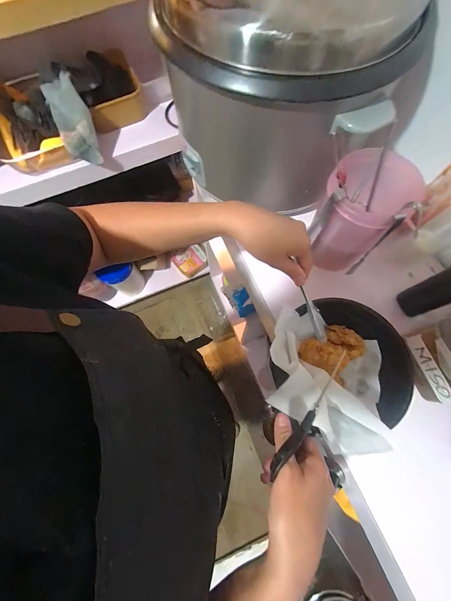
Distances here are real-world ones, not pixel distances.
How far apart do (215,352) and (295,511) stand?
1080mm

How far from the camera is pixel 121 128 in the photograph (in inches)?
24.99

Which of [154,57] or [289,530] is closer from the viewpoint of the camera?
[289,530]

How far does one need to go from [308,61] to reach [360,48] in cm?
5.7

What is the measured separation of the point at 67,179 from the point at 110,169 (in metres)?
0.118

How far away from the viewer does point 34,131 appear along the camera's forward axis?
62.6 centimetres

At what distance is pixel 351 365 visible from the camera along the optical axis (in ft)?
1.273

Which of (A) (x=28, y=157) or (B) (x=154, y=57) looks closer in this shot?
(A) (x=28, y=157)

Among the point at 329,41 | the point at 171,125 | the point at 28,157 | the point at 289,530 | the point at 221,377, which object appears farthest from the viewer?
the point at 221,377

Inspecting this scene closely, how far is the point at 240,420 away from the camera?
118.9 centimetres

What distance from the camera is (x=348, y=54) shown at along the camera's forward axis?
0.864 feet

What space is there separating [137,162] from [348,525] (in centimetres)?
154.1

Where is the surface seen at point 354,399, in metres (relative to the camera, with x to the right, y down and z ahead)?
(0.164, 0.126, 0.303)

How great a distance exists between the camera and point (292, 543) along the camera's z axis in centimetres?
20.1

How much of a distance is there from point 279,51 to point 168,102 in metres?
0.549

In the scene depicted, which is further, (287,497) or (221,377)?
(221,377)

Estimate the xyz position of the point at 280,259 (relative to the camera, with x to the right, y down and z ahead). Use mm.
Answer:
(66, -49, 285)

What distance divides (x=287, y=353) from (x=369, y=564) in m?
1.141

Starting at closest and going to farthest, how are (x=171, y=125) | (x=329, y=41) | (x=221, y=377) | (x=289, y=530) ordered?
1. (x=289, y=530)
2. (x=329, y=41)
3. (x=171, y=125)
4. (x=221, y=377)

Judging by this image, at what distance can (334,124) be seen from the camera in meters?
0.309

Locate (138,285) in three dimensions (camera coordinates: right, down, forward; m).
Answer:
(-0.451, -0.075, 1.229)

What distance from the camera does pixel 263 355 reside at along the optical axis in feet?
4.025

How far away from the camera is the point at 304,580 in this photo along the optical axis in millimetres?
192
